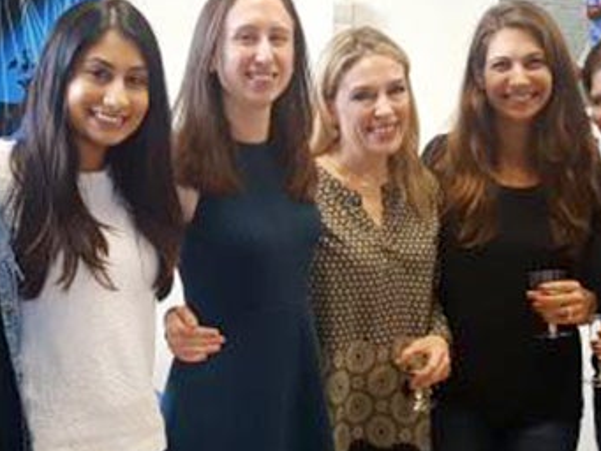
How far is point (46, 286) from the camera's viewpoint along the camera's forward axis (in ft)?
4.53

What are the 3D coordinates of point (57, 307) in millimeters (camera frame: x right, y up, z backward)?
(-395, -133, -1380)

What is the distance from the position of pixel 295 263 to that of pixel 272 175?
188mm

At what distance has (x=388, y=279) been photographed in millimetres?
1773

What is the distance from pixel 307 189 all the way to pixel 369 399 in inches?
17.9

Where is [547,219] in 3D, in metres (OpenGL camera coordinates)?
(0.52, 0.01, -1.83)

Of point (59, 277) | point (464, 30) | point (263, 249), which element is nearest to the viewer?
point (59, 277)

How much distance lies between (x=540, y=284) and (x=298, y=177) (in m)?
0.53

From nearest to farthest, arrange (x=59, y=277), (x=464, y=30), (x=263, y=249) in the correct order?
1. (x=59, y=277)
2. (x=263, y=249)
3. (x=464, y=30)

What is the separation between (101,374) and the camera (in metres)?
1.40

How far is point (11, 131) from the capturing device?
2.94 metres

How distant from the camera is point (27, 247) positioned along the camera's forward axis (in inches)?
54.1

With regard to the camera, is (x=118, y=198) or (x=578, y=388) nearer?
(x=118, y=198)

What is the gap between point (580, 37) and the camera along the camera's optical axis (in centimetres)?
302

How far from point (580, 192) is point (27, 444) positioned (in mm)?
1219

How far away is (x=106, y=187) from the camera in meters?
1.50

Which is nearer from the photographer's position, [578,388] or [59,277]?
[59,277]

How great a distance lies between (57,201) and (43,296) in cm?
16

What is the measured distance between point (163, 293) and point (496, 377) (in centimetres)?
72

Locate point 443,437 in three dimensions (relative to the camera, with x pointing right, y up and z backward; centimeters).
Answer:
(30, -45, -186)

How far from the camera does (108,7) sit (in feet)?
4.81

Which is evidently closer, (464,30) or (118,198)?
(118,198)

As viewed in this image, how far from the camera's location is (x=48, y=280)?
138cm
